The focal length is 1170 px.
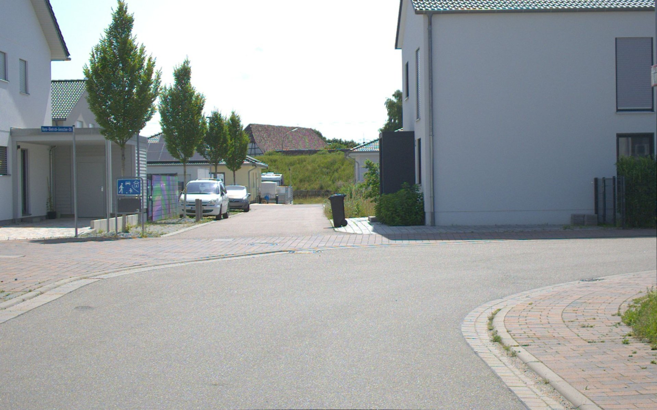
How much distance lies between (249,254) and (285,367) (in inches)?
555

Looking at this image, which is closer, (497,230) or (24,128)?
(497,230)

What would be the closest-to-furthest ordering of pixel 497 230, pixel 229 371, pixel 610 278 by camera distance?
1. pixel 229 371
2. pixel 610 278
3. pixel 497 230

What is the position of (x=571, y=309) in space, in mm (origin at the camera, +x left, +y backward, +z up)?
(-2997, -14314, -1320)

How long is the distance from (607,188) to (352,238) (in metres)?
8.64

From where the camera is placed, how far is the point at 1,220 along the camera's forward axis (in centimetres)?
3469

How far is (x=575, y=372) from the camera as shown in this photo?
954cm

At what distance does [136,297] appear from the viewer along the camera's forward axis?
1540 centimetres

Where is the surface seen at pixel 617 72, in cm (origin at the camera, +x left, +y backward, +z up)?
(-814, -3281, 356)

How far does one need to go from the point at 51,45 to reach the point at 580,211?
19.3 metres

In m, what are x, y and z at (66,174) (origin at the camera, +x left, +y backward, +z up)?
(9.31, -42.04, 0.95)

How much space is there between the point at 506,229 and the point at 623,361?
20.7 metres

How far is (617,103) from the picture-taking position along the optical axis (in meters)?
32.8

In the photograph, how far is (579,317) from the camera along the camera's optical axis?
13389 millimetres

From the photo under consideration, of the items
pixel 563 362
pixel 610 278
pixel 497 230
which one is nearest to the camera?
pixel 563 362

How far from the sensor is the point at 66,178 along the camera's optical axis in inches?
1655

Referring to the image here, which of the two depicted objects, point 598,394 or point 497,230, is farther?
point 497,230

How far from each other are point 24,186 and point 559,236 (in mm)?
17576

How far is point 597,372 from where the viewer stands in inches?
373

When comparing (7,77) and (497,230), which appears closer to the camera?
(497,230)

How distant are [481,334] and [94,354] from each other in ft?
13.3

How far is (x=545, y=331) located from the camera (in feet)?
40.1

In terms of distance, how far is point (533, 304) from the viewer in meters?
15.0
